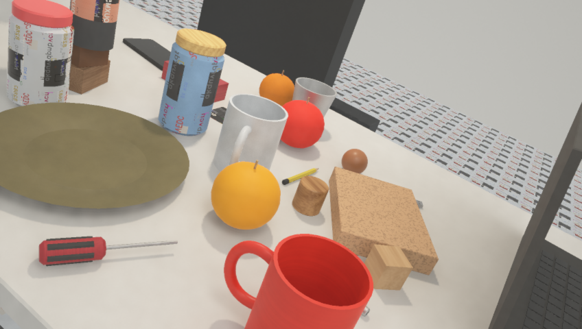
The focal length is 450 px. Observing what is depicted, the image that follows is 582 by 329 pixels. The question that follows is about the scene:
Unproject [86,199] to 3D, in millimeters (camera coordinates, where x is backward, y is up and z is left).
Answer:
(-434, -34, 196)

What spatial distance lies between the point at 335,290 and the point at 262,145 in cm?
23.1

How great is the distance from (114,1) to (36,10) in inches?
4.40

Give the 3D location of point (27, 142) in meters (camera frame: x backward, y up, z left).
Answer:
(-0.498, 0.024, 0.290)

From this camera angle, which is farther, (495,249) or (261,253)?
(495,249)

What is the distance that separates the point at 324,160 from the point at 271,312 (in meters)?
0.403

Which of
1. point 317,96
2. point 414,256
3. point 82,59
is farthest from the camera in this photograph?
point 317,96

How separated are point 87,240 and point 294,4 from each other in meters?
1.755

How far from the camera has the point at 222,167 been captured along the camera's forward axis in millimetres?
576

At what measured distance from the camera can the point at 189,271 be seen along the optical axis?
0.415m

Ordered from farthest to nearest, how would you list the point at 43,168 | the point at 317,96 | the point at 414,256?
the point at 317,96, the point at 414,256, the point at 43,168

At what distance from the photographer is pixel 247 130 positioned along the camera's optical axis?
1.728ft

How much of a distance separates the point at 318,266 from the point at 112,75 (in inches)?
20.63

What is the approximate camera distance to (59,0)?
98.0 centimetres

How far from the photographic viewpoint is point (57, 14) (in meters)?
0.526

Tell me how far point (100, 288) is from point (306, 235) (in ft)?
0.566

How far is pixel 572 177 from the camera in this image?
1.103ft

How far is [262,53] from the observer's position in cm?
209.9

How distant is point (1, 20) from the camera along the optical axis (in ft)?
2.561

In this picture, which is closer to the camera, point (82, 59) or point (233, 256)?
point (233, 256)

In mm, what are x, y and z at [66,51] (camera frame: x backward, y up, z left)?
(-550, 137, 273)

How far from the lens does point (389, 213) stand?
22.42 inches

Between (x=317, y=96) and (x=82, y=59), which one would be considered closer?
(x=82, y=59)
